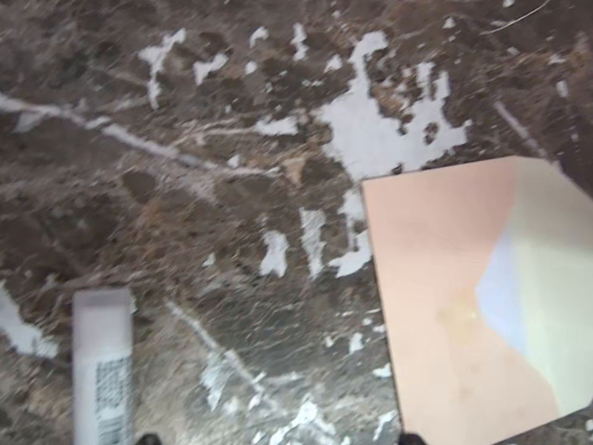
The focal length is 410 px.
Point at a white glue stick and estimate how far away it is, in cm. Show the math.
Position in the image: (104, 400)
Edges: (74, 401), (132, 401)
Apparent size = 132 - 74 = 58 px
Real size ≈ 2.4 cm
Distance = focal length * real size / apparent size = 410 * 2.4 / 58 = 17.0 cm
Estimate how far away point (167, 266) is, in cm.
21.1
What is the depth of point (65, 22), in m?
0.21
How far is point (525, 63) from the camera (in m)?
0.28
